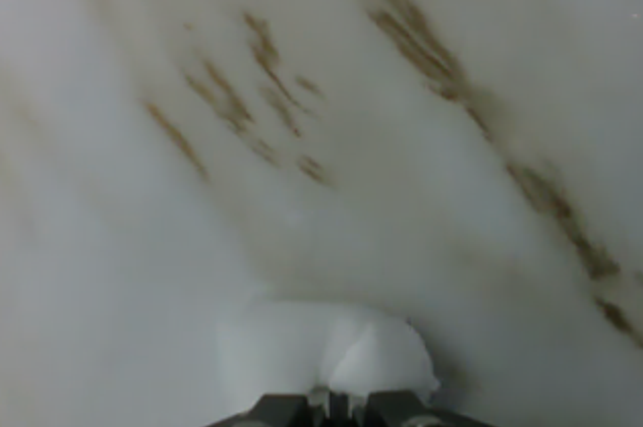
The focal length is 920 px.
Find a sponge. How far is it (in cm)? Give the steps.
Position in the image: (300, 346)
Edges: (220, 356), (423, 347)
Size in the image = sqrt((423 - 220)**2 + (356 - 347)**2) = 203 px
Real size ~ 5.9 cm
Distance from the camera = focal length * real size / size in the image = 920 * 5.9 / 203 = 26.7 cm
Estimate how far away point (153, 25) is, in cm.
26.8
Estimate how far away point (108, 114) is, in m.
0.27
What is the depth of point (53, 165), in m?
0.27
